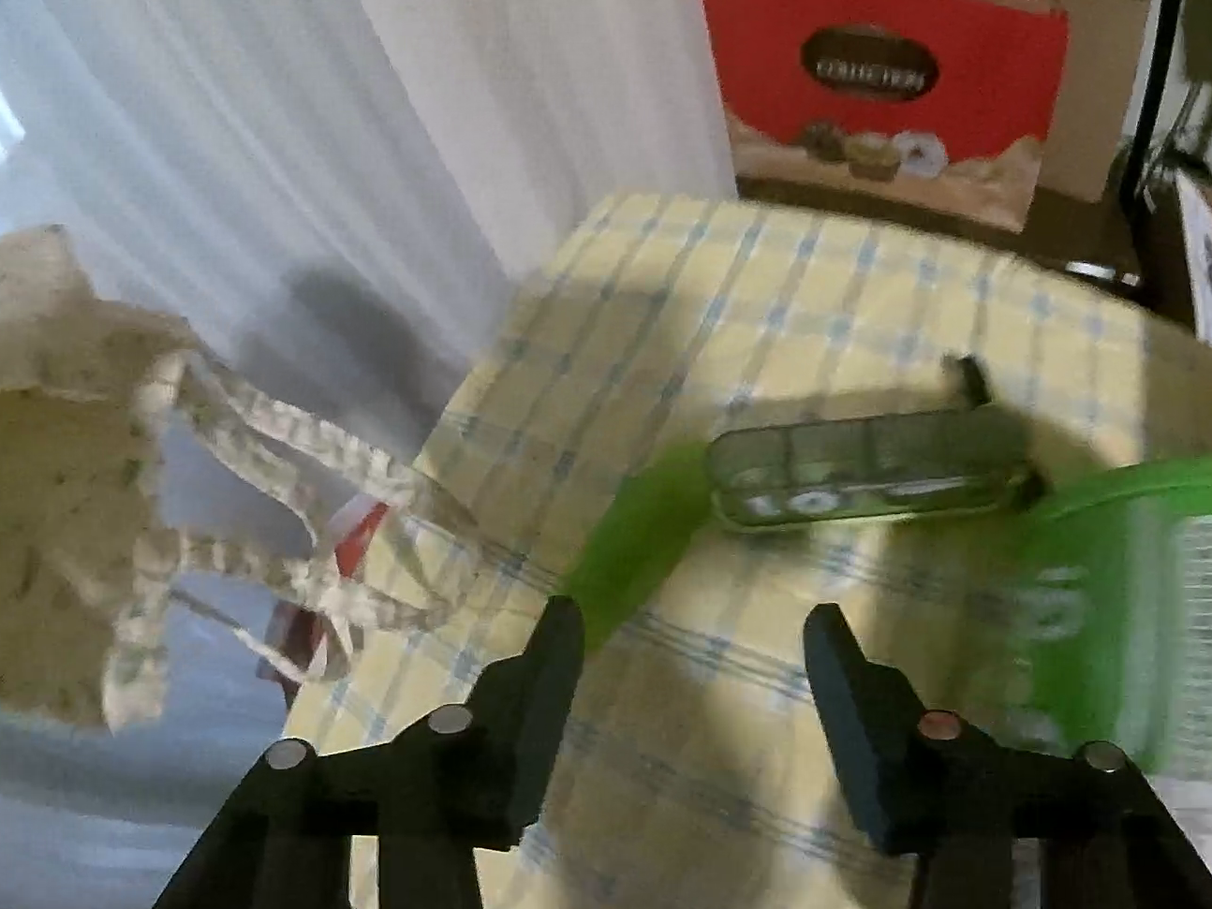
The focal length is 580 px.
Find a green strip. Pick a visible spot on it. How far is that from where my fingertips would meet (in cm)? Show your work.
Where the fingertips would meet: pixel (695, 621), depth ≈ 12.9 cm
Green strip: pixel (636, 535), depth ≈ 20.8 cm
Ahead = object depth - fingertip depth = 20.8 - 12.9 = 7.9 cm
Right of the fingertips ≈ -2.1 cm
Down from the fingertips ≈ -1.0 cm
Total distance = √(ahead² + right² + down²) = √(7.9² + (-2.1)² + (-1.0)²) = 8.2 cm
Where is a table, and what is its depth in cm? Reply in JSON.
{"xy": [800, 310], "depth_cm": 24.8}
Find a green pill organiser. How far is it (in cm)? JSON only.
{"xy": [865, 469], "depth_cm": 16.7}
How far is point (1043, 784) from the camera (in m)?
0.061
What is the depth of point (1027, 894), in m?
0.113
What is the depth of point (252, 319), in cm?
28.4
